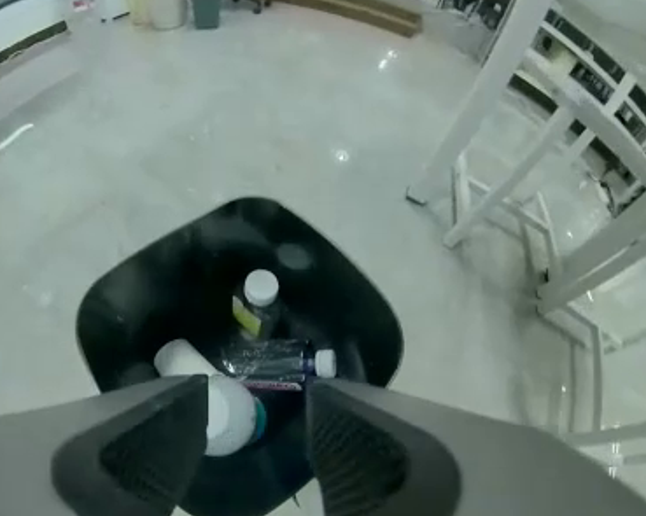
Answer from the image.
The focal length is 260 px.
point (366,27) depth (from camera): 1.79 m
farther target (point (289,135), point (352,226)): point (289,135)
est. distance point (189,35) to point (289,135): 1.16 m
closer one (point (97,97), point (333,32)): point (97,97)
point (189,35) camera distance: 1.08 m
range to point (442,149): 0.58 m
